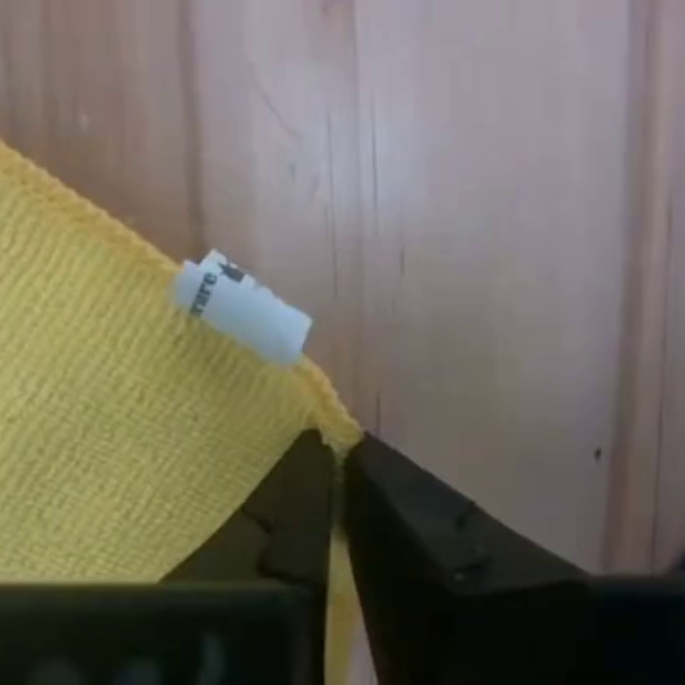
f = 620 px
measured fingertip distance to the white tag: 0.03 meters.
